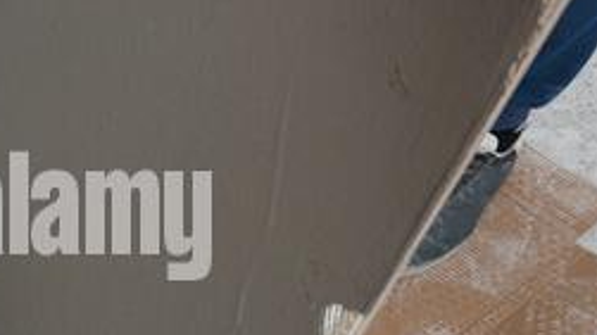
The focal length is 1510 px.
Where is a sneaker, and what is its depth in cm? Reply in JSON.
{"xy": [469, 198], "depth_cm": 153.2}
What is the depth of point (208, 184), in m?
1.04
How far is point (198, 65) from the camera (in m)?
1.04
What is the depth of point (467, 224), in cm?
153.3
